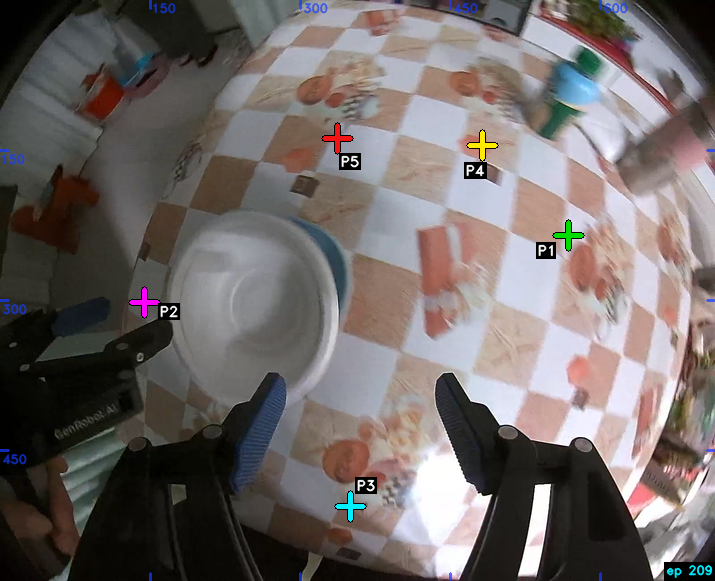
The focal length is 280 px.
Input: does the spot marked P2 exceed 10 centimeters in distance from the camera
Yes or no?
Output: Yes.
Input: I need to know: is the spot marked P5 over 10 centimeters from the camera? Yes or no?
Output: Yes.
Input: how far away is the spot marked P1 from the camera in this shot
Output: ~21.1 centimeters.
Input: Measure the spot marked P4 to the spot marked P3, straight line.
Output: ~38.4 centimeters.
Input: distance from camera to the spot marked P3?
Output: ~21.9 centimeters.
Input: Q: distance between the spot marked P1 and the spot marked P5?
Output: ~25.1 centimeters.
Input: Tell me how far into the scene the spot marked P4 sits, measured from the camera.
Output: ~22.3 centimeters.
